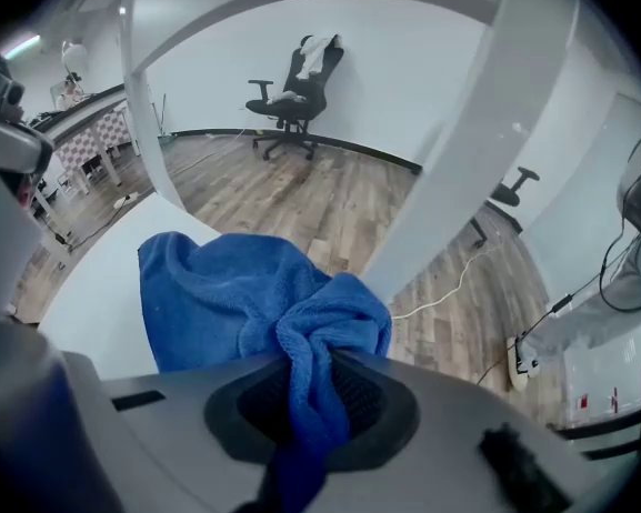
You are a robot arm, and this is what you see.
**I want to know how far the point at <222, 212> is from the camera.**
0.83 meters

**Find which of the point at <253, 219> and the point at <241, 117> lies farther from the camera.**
the point at <241, 117>

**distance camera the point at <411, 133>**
1.37 meters

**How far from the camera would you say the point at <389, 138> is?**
1.48 meters

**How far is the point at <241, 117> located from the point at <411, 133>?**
1.91 meters

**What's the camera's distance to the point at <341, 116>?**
1.44 meters

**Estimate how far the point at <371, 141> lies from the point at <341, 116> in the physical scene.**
0.41 meters

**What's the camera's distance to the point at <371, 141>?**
1.56 meters

